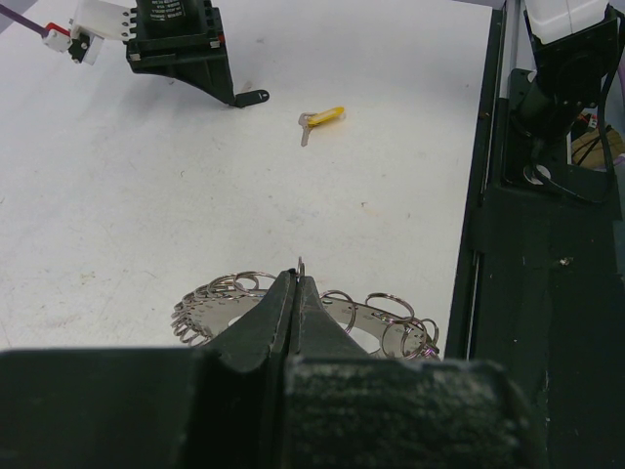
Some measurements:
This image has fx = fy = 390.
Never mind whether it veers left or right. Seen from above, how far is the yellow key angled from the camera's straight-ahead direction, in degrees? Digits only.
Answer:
67
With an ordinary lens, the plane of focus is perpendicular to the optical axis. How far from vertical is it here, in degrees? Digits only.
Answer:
61
